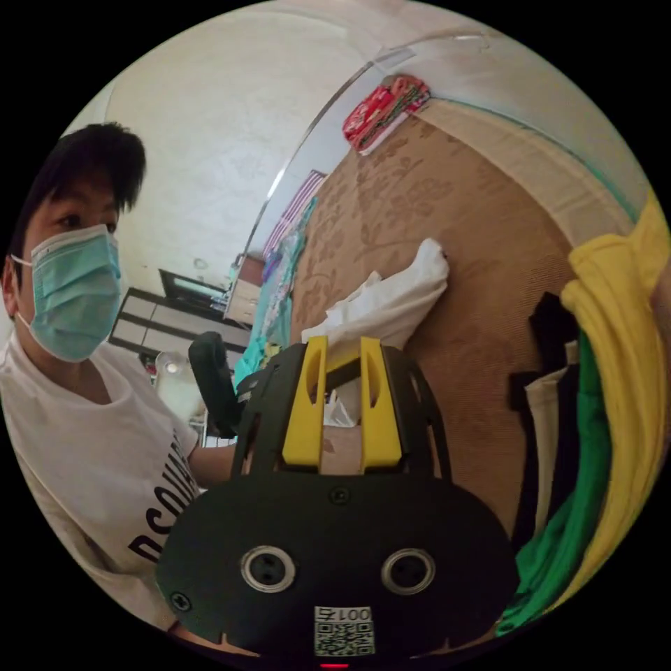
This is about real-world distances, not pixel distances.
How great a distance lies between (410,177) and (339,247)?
36.9 cm

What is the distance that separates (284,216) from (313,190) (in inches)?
17.23

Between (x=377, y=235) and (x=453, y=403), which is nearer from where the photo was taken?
(x=453, y=403)

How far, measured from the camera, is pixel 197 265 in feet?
7.889

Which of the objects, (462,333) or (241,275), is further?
(241,275)

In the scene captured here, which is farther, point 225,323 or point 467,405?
point 225,323

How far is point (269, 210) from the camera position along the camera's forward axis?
1724mm

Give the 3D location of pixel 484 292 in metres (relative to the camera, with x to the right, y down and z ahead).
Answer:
(0.223, -0.078, 0.242)

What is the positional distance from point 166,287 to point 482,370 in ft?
14.714

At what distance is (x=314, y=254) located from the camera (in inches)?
37.66

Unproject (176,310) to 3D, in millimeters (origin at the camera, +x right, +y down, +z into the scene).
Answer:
(-3346, -697, 3235)

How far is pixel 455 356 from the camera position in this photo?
10.64 inches

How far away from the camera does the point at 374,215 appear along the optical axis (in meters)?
0.553

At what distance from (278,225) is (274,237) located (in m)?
0.188

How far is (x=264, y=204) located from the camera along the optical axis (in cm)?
164.1

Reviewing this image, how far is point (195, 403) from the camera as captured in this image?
10.662ft

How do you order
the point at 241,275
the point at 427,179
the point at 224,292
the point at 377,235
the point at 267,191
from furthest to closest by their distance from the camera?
the point at 224,292 → the point at 241,275 → the point at 267,191 → the point at 377,235 → the point at 427,179

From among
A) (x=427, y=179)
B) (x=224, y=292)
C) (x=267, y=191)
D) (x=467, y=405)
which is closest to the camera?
(x=467, y=405)

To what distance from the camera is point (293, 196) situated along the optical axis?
1.569m

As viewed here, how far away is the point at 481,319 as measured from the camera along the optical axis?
243mm

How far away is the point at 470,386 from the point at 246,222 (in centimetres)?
247.3

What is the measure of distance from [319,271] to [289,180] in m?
1.368

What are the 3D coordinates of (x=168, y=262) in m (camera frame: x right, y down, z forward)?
(-2.636, -1.275, 2.229)
